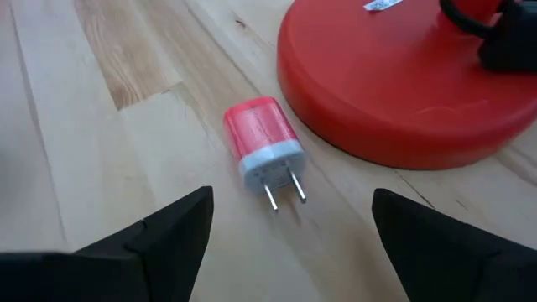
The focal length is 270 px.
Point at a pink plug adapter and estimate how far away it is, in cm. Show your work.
Pixel: (263, 140)
Edge pixels: (239, 165), (299, 143)
Apparent size = √((299 - 239)² + (165 - 143)²) = 64 px
Physical size ≈ 2.7 cm
Depth = focal length × physical size / apparent size = 270 × 2.7 / 64 = 11.4 cm
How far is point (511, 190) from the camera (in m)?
0.132
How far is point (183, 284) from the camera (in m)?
0.079
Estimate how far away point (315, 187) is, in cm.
13.7
